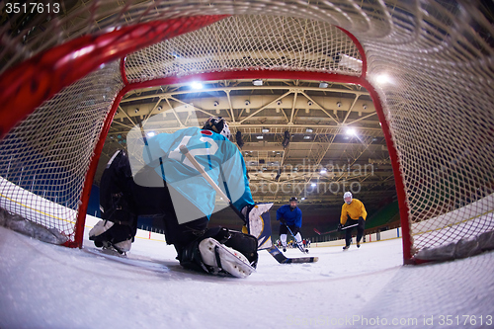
Any idea how wide the light blue goalie jersey is (meters)?
About 0.7 m
Tell me if the goalie would slide into a 2 m opening without touching the sides. Write 1 for yes and 0 for no.
1
